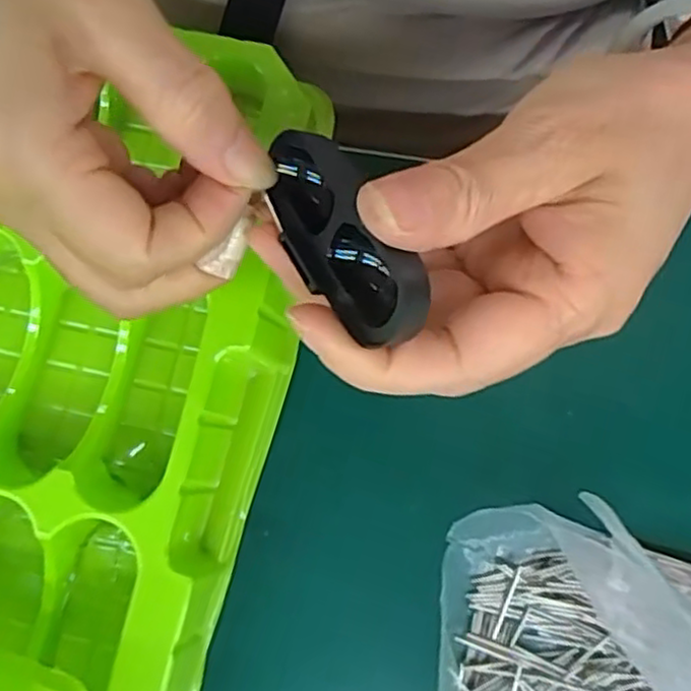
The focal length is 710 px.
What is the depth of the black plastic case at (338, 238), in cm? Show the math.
Edges: (273, 139), (409, 341)
Real span ≈ 5.8 cm
Span in the image = √((409 - 273)² + (341 - 139)²) = 244 px
Distance = focal length · real span / span in the image = 710 · 5.8 / 244 = 16.9 cm
